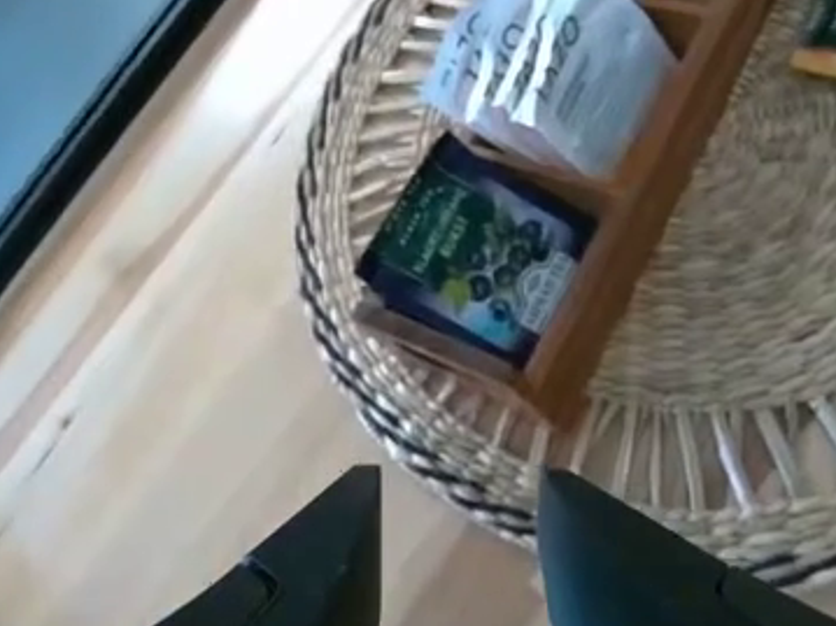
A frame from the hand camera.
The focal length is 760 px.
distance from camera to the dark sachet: 28.5cm
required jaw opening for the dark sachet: 7.1cm
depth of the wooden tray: 28.7cm
